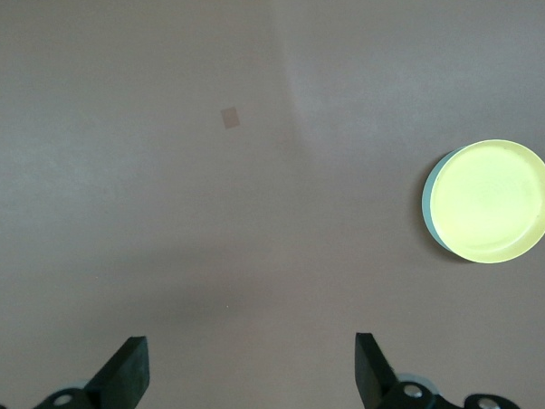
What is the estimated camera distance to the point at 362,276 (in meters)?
0.567

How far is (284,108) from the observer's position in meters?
0.545

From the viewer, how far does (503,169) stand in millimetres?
535

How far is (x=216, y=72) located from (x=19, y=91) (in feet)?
1.034

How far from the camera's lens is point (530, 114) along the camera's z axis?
1.758 feet

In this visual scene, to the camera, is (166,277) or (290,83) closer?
(290,83)

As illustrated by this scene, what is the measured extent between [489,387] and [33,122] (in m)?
0.865

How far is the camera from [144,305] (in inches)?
22.94

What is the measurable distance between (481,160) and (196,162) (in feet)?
1.451

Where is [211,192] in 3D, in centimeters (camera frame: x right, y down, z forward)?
(-9.7, -1.9, 56.1)

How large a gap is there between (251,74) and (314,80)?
0.098 meters

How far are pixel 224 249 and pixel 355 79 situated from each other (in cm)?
33.6

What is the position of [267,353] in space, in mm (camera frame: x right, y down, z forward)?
(-8, 250, 585)

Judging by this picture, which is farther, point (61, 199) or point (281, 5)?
point (61, 199)

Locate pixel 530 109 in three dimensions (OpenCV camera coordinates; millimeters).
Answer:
(398, -147, 535)

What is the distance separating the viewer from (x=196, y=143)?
1.817ft

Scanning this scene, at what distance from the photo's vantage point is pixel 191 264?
0.573m

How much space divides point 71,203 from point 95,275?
0.125 meters

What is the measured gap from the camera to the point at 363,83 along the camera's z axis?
538 millimetres

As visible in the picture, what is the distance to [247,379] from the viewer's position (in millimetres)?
591

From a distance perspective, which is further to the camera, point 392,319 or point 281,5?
point 392,319
